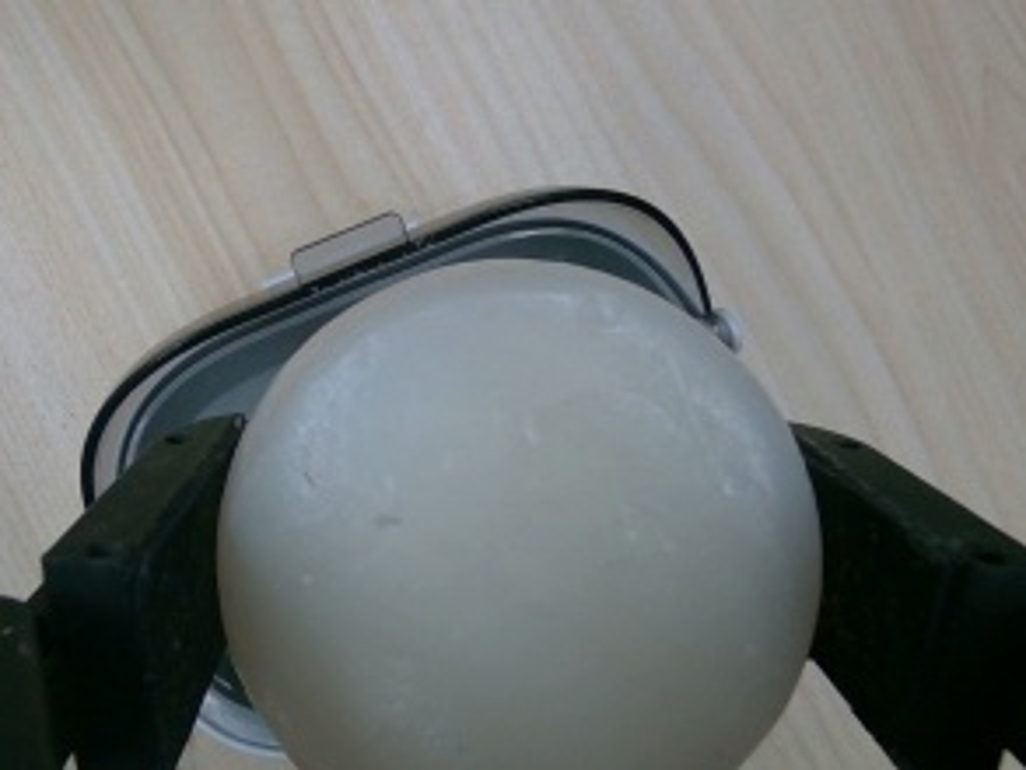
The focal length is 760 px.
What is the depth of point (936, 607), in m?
0.068
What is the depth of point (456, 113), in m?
0.197
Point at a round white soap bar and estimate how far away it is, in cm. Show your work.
Pixel: (520, 540)
Opposite edges: (222, 551), (817, 551)
Apparent size = 817 − 222 = 595 px
Physical size ≈ 6.2 cm
Depth = focal length × physical size / apparent size = 760 × 6.2 / 595 = 7.9 cm
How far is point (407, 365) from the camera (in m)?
0.075
